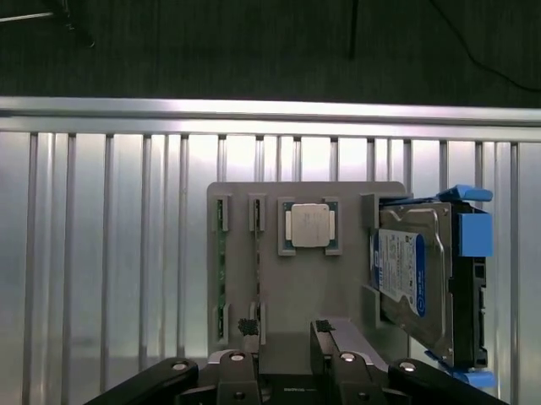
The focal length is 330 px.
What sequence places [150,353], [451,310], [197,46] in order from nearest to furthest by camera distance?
[451,310], [150,353], [197,46]

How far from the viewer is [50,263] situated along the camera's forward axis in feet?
1.132

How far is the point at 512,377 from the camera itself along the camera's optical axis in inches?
14.07

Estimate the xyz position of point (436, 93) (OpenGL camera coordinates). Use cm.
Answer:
(62.0, 42.2, -122.7)

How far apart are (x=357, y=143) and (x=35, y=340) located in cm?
39.8

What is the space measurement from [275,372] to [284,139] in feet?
0.797

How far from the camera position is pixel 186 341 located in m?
0.345

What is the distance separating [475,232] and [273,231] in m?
0.189

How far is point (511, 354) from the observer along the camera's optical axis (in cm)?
35.9

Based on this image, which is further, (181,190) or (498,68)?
(498,68)

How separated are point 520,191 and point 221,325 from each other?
35.1 cm

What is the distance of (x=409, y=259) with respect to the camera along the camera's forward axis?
25.2 cm

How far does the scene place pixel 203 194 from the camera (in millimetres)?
350

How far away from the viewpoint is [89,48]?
46.75 inches

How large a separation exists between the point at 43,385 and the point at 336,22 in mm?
1329

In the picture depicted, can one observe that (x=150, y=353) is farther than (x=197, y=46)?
No

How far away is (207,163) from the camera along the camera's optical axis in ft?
1.154

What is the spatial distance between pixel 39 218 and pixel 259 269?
0.238m

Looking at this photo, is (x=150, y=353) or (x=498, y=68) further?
(x=498, y=68)

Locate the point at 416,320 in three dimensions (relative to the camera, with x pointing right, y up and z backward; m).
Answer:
(0.107, -0.084, -0.243)

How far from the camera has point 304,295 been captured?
1.127 feet

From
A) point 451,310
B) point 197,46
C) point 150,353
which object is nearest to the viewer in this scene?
point 451,310

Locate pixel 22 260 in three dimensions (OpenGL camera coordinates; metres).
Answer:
(-0.259, -0.056, -0.344)
